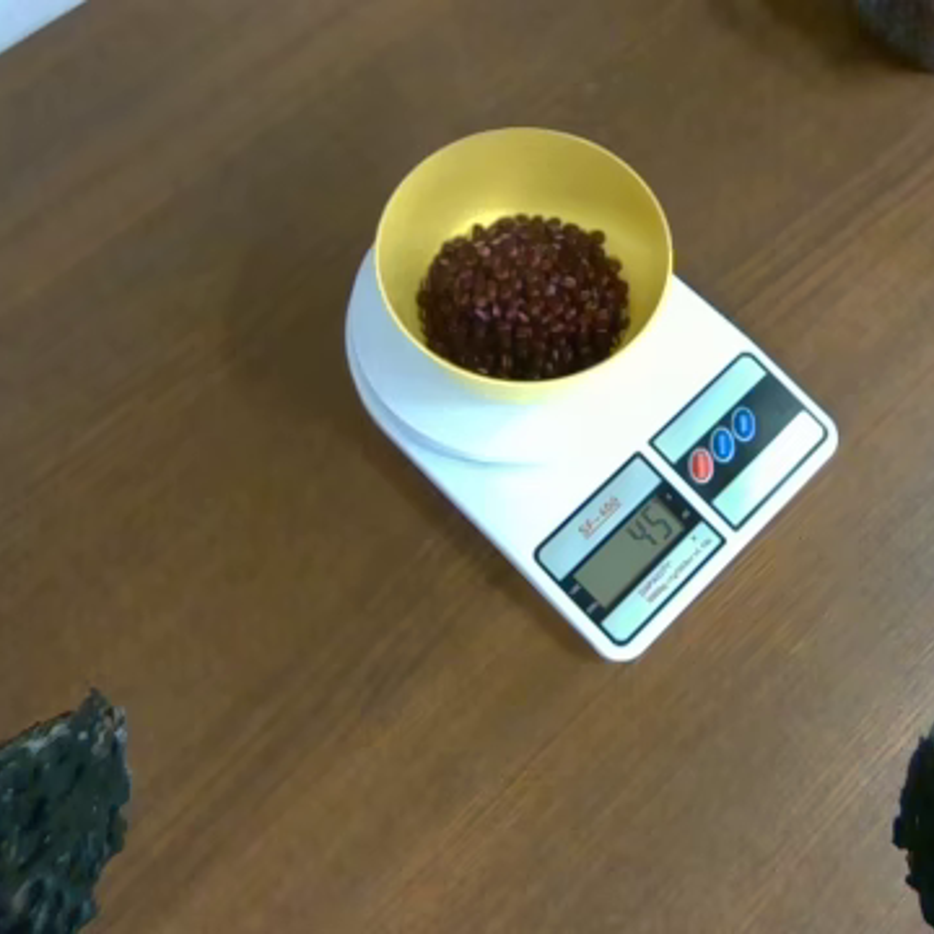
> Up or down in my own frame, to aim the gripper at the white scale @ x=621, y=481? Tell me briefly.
It's down.
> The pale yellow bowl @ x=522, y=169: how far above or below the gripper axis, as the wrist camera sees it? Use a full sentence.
Aligning the fingers with the pale yellow bowl, as seen in the wrist camera, takes a vertical move of 2.7 cm up.
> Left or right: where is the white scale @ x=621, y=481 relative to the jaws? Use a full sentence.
Relative to my fingers, the white scale is on my right.
